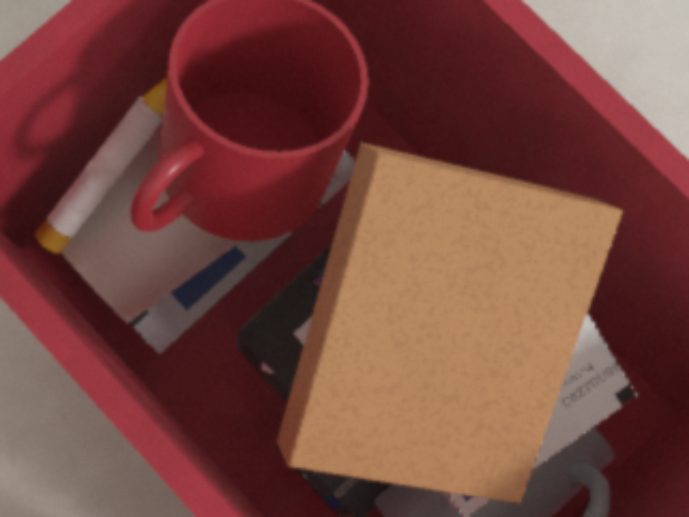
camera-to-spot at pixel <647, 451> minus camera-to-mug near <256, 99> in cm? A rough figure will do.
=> About 10 cm.
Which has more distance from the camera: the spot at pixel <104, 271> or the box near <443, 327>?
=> The spot at pixel <104, 271> is further away.
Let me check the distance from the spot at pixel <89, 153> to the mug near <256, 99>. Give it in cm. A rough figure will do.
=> approx 11 cm
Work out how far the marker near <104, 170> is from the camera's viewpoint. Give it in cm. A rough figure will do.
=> I'd say 51 cm.
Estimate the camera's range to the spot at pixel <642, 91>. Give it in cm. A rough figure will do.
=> Maybe 70 cm.
